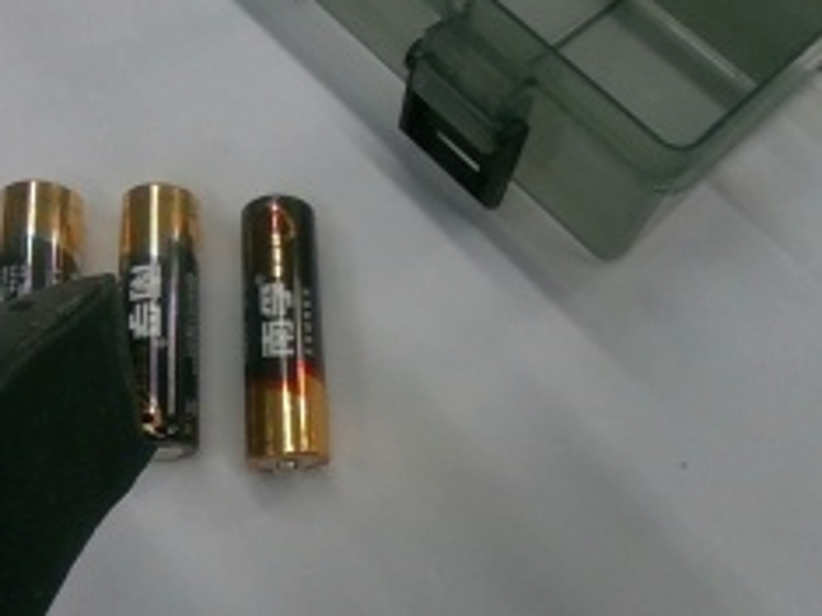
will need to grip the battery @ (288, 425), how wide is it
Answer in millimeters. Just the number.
12
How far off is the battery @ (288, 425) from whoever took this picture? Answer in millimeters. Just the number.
125
